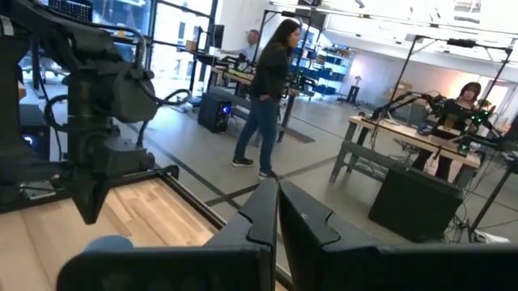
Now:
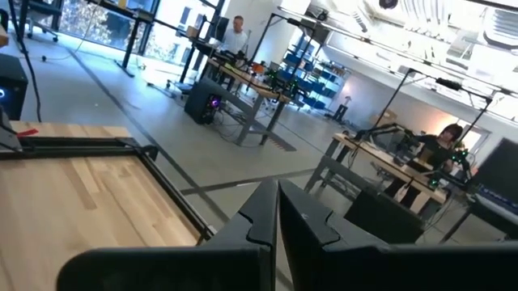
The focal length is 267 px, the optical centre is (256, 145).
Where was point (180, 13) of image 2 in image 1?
[176, 29]
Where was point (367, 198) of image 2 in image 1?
[396, 176]
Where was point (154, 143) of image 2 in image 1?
[175, 160]
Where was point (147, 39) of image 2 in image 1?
[150, 61]
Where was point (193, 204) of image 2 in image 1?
[221, 213]
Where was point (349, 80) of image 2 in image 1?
[356, 60]
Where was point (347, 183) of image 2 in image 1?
[373, 165]
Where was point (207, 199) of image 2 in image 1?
[235, 205]
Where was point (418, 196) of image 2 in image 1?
[451, 164]
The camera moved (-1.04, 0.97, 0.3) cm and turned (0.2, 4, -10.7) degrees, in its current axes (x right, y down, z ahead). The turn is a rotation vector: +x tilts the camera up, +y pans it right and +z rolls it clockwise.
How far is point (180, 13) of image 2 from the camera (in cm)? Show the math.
Match in image 1: (176, 29)
Lens distortion: small
Without the rotation = (176, 29) rotated by (-0.2, -4, 10.7) degrees = (179, 13)
Disparity in x = 179 − 180 = -1 px, too small to triangulate
Estimated depth ≈ 440.9 cm
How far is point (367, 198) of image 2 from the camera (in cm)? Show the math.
Match in image 1: (396, 176)
Lens distortion: small
Without the rotation = (396, 176) rotated by (-0.2, -4, 10.7) degrees = (365, 199)
Disparity in x = 365 − 367 = -2 px, too small to triangulate
Estimated depth ≈ 239.0 cm
